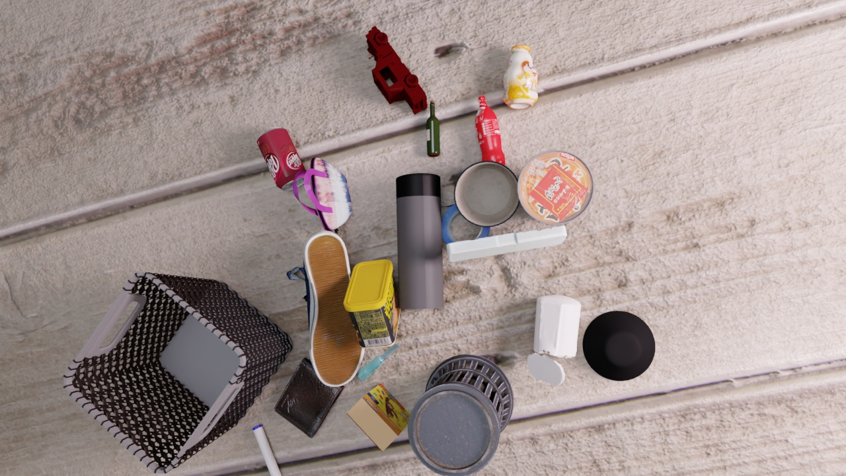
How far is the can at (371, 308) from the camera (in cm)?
108.2
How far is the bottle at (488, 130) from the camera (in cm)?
111.5
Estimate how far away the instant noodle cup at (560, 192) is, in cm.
104.9
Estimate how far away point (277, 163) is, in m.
1.144
